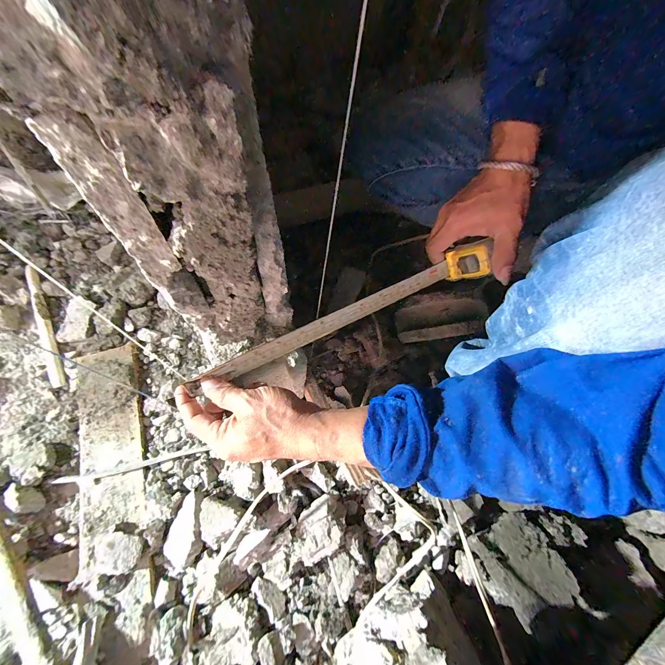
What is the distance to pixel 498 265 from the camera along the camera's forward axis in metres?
0.307

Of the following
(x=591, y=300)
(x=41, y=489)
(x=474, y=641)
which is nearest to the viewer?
(x=591, y=300)

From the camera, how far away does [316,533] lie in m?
0.457

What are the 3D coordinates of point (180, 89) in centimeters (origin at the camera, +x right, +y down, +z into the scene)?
(-5.6, -9.0, 10.8)

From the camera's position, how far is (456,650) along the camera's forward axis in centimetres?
35.1

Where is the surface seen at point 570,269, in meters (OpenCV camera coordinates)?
(0.158, -0.042, 0.194)

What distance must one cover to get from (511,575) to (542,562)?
0.044 m

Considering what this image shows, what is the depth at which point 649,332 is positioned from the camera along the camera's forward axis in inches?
6.44

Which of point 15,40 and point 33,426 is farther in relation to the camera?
point 33,426

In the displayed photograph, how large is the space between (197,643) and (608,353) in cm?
61.7

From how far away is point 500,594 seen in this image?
1.368ft

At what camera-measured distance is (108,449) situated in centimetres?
51.8

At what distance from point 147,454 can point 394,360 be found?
1.596ft

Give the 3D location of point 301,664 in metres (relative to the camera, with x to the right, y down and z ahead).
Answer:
(-0.044, 0.473, 0.414)

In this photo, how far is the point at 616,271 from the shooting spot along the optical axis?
6.57 inches

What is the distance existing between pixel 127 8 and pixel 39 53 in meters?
0.029

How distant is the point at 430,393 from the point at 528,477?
0.276 feet

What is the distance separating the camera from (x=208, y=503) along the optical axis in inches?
17.78

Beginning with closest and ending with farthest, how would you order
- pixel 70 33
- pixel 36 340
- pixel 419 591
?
pixel 70 33, pixel 419 591, pixel 36 340

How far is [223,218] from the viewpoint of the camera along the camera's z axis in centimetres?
15.9

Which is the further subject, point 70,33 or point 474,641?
point 474,641

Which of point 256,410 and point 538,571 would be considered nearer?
point 256,410

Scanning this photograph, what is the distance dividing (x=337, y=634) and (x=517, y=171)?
0.640m
